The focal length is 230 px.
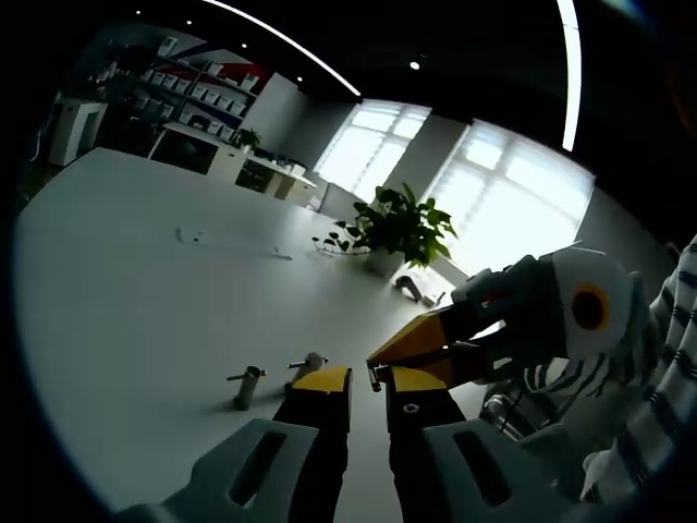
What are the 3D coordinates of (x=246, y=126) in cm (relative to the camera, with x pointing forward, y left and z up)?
(386.5, 256.4, 304.0)

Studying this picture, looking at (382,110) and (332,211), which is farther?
(382,110)

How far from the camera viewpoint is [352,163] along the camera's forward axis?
357.4 centimetres

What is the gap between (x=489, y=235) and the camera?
2.19m

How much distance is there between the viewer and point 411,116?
301.7cm

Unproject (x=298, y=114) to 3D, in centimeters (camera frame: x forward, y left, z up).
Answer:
(448.5, 155.8, 361.9)

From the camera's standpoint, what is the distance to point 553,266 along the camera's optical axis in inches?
4.20

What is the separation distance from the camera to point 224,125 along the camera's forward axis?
11.400 ft

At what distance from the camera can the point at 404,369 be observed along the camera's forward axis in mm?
105

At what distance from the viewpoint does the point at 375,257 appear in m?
0.89

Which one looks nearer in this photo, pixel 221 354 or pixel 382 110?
pixel 221 354

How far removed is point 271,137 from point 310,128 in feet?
3.13

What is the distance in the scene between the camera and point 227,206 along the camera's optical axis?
0.61m

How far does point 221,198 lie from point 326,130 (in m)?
4.32

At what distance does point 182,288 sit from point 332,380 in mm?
296

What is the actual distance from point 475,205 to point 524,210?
1.899ft

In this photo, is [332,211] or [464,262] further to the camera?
[464,262]
